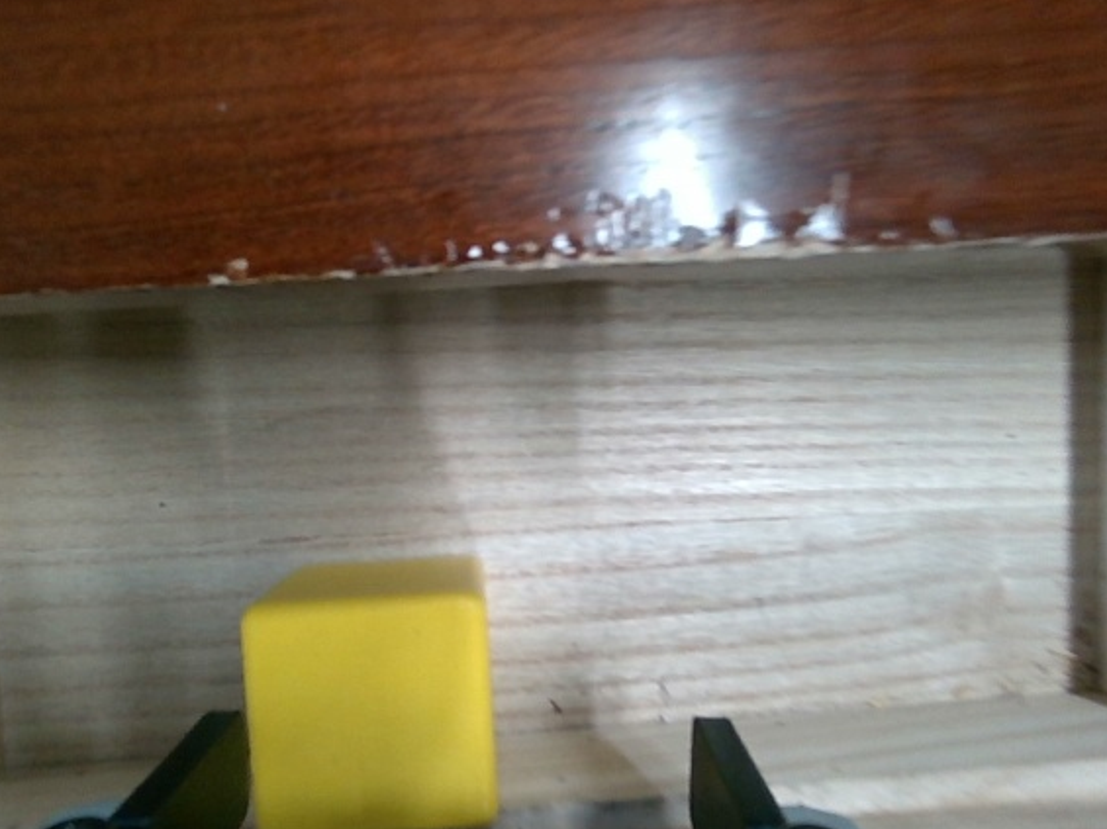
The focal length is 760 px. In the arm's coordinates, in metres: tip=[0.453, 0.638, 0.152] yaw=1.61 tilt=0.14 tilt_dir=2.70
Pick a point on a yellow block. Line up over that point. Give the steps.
Yellow block: at (369, 698)
Where the gripper would land: (476, 735)
Gap right in the image ≈ -0.022 m
Gap up in the image ≈ 0.013 m
Image right, in the arm's axes = (cos(yaw), sin(yaw)) = (cos(1.61), sin(1.61)) = (-0.039, 0.999)
Image up, in the arm's axes = (-sin(yaw), cos(yaw)) = (-0.999, -0.039)
Move = gap right × image right + gap up × image up = -0.022 × (-0.039, 0.999) + 0.013 × (-0.999, -0.039) = (-0.012, -0.022) m
Target = tip + move = (0.453, 0.638) + (-0.012, -0.022) = (0.441, 0.616) m
Distance to move = √((-0.012)² + (-0.022)²) = 0.025 m
Already lined up (within 0.02 m)? 0.025 ≥ 0.02, so no
